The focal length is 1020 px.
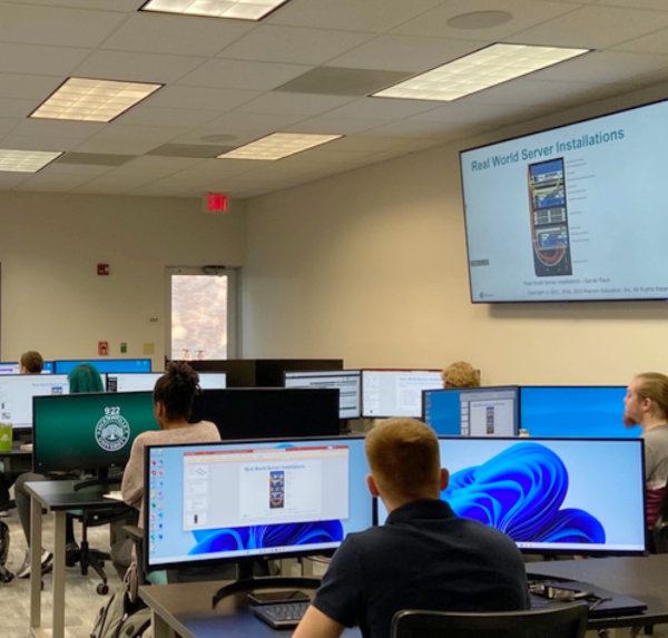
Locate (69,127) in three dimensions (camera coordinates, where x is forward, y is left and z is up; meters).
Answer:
(6.69, 1.74, 1.26)

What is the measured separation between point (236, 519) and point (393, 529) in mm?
868

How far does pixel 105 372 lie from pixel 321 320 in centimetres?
275

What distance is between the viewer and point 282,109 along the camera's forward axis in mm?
6160

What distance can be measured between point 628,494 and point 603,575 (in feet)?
0.79

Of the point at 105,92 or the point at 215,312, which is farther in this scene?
the point at 215,312

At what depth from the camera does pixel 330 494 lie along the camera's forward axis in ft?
9.21

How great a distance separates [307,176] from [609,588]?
22.1 ft

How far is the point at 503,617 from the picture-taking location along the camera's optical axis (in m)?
1.79

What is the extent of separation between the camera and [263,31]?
447cm

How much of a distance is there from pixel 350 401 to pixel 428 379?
1.86 feet

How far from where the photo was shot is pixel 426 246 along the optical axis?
7.70 m

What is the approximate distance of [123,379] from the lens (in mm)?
6766

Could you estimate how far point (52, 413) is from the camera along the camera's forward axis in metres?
4.62

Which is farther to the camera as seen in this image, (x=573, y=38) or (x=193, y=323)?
(x=193, y=323)

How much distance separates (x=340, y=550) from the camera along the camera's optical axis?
1938 mm

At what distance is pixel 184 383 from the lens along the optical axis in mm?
3557

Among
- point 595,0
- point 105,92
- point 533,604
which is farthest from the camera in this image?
point 105,92

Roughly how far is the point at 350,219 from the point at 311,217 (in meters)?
0.77

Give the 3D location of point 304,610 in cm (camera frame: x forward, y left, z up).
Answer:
(247, 7, -71)

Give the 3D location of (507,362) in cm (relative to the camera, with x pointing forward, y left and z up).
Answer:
(682, -116, -29)

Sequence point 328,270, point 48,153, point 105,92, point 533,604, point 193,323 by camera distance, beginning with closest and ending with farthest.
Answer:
point 533,604 < point 105,92 < point 48,153 < point 328,270 < point 193,323

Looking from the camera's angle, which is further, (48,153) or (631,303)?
(48,153)
